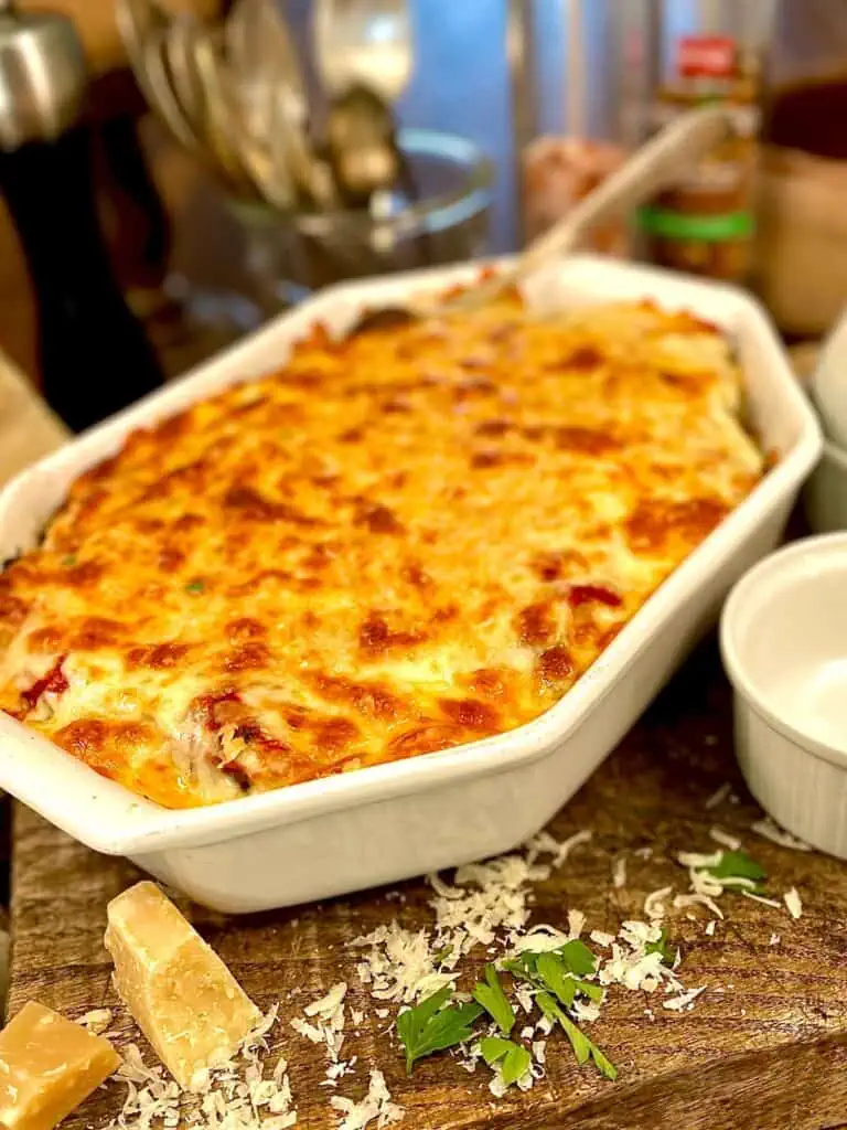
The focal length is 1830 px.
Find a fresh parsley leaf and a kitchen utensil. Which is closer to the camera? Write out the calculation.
Fresh parsley leaf: pixel (435, 1026), depth: about 64.3 cm
Kitchen utensil: pixel (593, 205), depth: about 90.1 cm
Depths: 64.3 < 90.1
Closer to the camera: fresh parsley leaf
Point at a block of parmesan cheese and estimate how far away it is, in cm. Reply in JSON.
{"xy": [175, 984], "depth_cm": 64.1}
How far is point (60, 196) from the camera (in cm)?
88.6
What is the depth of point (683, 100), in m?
0.981
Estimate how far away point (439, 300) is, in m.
0.901
